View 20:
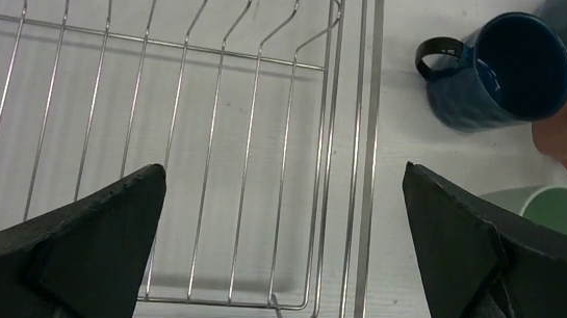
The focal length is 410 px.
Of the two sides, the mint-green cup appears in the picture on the right.
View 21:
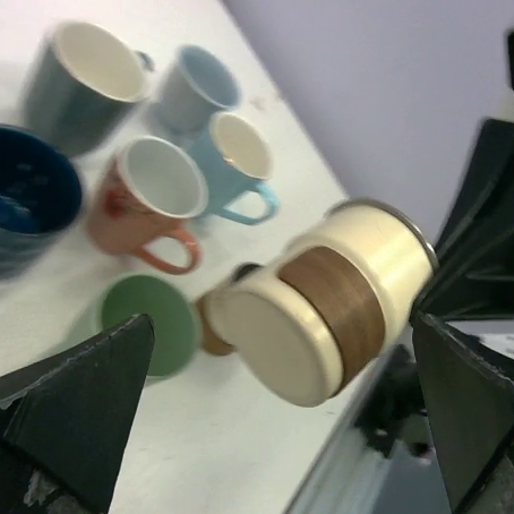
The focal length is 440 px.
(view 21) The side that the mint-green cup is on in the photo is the left.
